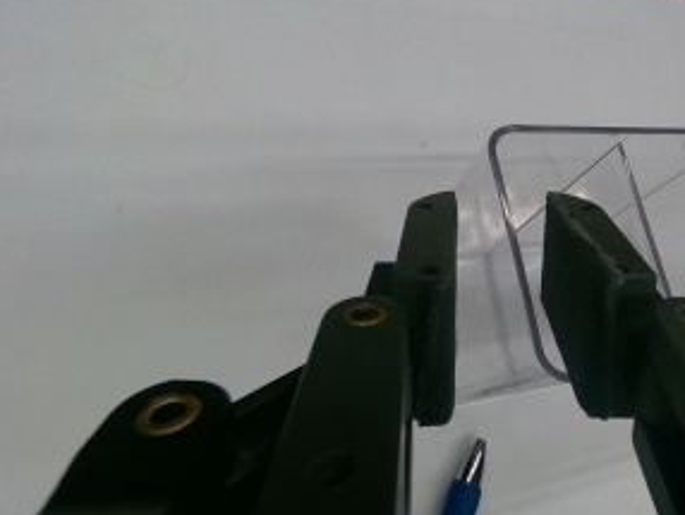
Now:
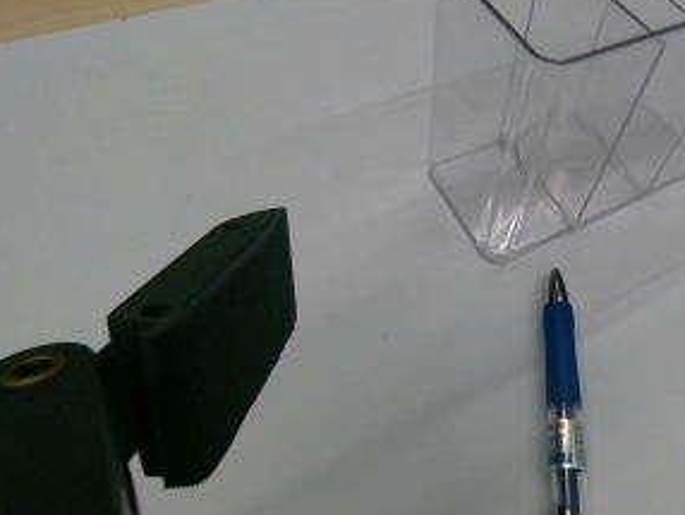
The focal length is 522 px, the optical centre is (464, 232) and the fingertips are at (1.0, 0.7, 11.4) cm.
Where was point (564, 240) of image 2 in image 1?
[504, 398]
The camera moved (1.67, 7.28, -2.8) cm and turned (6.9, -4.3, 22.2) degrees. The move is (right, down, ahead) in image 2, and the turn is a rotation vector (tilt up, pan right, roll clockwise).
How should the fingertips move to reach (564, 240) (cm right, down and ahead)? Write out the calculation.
Match in image 1: (504, 398)
Lens distortion: small
Corrected for the turn = (504, 398) rotated by (-6.9, 4.3, -22.2) degrees = (622, 434)
Shift in y = 434 - 240 = 194 px
Pixels from centre = 434 - 232 = 202 px
Depth = (focal length * move down - pixels from centre * move ahead) / shift = (522 * 7.28 - 202 * (-2.8)) / 194 = (3800.16 - (-565.6)) / 194 = 4365.76 / 194 = 22.5 cm
Right of the camera = (x - centre x) * depth / focal length = (564 - 464) * 22.5 / 522 = 4.3 cm
Down from the camera = (y - centre y) * depth / focal length = (240 - 232) * 22.5 / 522 = 0.3 cm
From the fingertips = (right, down, depth) - fingertips = (4.3, 0.3, 22.5) - (1.0, 0.7, 11.4) = (3.3, -0.4, 11.1) cm
Between the fingers? no
